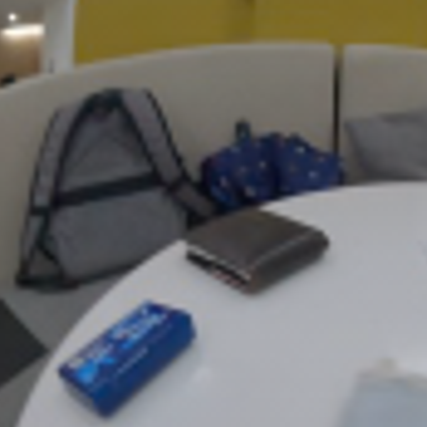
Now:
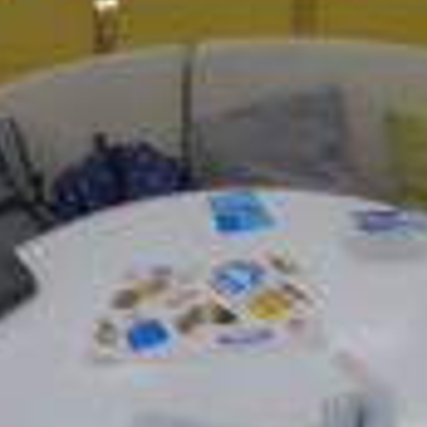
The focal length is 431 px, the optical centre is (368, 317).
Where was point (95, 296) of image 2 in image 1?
[415, 265]
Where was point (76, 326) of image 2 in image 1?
[417, 291]
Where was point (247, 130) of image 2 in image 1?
[410, 135]
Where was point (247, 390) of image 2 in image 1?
out of view
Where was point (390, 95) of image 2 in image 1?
out of view
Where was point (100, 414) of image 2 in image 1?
out of view
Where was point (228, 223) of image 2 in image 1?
out of view
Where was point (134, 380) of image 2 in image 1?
out of view
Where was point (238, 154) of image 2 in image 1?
[402, 158]
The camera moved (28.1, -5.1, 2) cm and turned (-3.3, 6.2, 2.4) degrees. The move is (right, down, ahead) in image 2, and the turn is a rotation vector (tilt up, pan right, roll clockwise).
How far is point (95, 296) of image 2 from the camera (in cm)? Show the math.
Same point in image 1: (415, 265)
Lens distortion: too large to triangulate
Estimated depth: about 38.1 cm
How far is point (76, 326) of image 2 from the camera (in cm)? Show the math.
Same point in image 1: (417, 291)
Lens distortion: too large to triangulate
Estimated depth: about 34.3 cm
